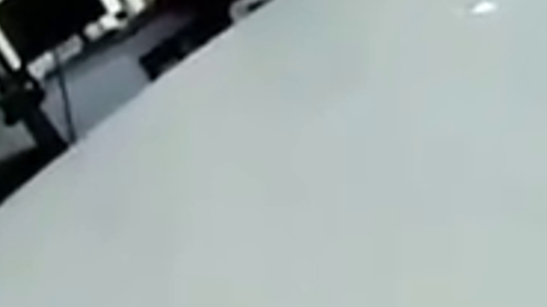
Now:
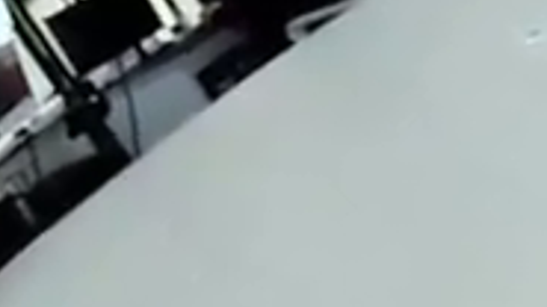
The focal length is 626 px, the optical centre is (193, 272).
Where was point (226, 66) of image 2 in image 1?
[169, 49]
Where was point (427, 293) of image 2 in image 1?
[358, 267]
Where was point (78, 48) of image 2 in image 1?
[19, 37]
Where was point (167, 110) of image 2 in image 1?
[105, 94]
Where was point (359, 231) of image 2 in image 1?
[290, 206]
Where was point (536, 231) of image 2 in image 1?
[474, 200]
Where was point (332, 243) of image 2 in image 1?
[263, 219]
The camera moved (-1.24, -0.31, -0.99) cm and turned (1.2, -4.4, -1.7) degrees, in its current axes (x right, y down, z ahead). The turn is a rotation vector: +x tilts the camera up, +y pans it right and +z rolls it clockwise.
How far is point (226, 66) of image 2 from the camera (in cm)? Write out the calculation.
In image 1: (169, 49)
Lens distortion: too large to triangulate
Depth ~ 197.3 cm
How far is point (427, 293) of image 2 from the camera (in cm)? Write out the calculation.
In image 1: (358, 267)
Lens distortion: too large to triangulate
Depth ~ 22.9 cm
